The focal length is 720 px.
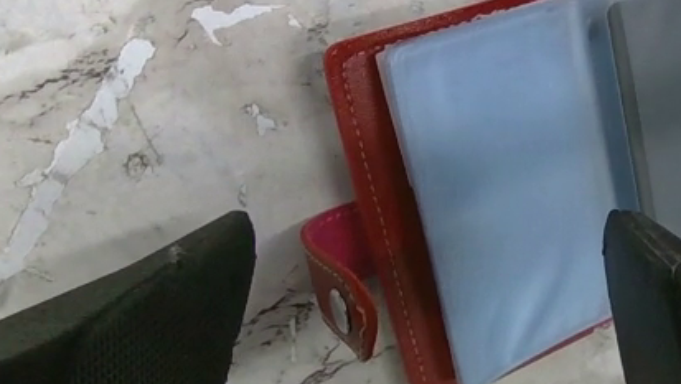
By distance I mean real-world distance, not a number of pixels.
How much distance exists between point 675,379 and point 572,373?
0.122m

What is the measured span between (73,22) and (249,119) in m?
0.044

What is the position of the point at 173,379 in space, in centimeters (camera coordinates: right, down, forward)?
(-2.4, 2.8, 11.6)

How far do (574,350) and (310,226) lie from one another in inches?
3.71

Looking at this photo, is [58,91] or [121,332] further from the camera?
[58,91]

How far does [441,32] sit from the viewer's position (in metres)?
0.176

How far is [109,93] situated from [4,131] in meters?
0.023

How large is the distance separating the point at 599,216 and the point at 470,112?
0.052m

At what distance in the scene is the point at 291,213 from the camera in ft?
0.615

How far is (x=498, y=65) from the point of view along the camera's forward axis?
178 millimetres

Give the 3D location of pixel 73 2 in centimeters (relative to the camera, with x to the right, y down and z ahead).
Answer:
(-5.8, -4.2, 16.7)

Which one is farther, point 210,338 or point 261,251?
point 261,251

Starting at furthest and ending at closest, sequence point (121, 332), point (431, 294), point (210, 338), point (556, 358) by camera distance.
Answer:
point (556, 358), point (431, 294), point (210, 338), point (121, 332)

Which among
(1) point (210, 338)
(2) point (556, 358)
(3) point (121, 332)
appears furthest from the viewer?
(2) point (556, 358)

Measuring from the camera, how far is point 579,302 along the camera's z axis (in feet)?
0.653

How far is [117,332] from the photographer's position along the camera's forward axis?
0.098m

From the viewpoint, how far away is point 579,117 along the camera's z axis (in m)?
0.186

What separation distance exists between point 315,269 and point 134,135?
2.08 inches

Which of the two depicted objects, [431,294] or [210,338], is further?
[431,294]

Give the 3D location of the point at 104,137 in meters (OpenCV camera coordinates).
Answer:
(-0.053, -0.013, 0.174)

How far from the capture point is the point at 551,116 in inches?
7.22

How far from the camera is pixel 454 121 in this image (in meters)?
0.176

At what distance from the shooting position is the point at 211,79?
0.579 ft
